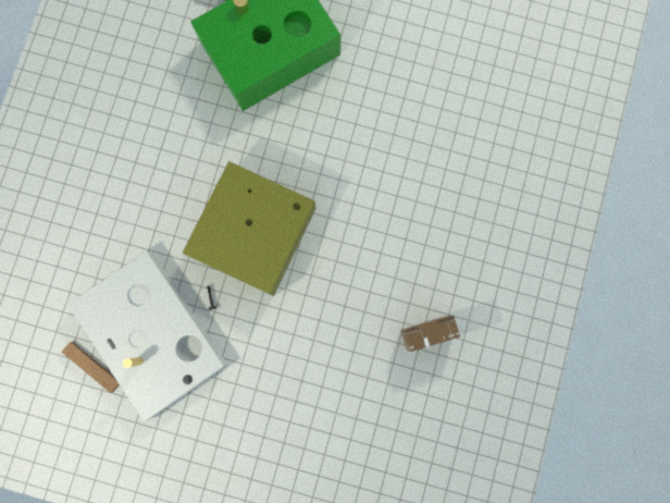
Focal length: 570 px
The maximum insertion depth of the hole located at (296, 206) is 0.3 in.
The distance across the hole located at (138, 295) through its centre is 1.3 in.
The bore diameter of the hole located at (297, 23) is 1.6 in.
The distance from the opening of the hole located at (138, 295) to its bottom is 0.2 in.
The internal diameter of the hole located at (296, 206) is 0.5 in.
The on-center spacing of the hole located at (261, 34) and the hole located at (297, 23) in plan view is 2.1 in.
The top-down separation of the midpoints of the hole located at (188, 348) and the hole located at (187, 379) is 1.7 in.
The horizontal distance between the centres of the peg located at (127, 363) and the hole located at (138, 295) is 3.7 in.
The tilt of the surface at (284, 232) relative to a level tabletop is 0°.
